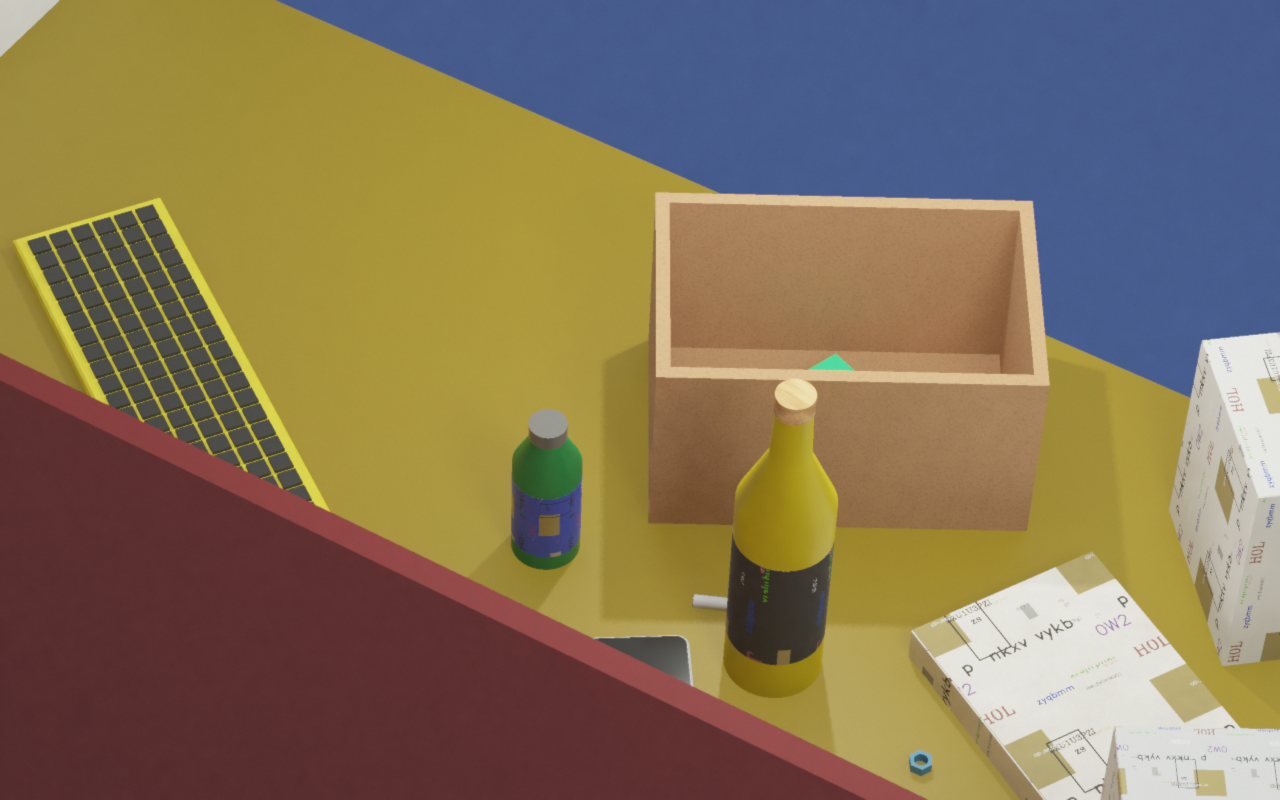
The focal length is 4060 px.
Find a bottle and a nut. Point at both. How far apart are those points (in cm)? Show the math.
Bottle: at (781, 557), depth: about 297.7 cm
Nut: at (922, 758), depth: about 306.0 cm
Gap across the image: about 18.9 cm
Depth gap = 306.0 - 297.7 = 8.3 cm
Straight-line distance = sqrt(gap across the image^2 + depth gap^2) = sqrt(18.9^2 + 8.3^2) = 20.6 cm
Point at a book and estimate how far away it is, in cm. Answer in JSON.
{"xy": [1059, 678], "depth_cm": 308.0}
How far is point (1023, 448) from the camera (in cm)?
314.9
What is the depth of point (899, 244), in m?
3.252
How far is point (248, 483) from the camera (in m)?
2.635
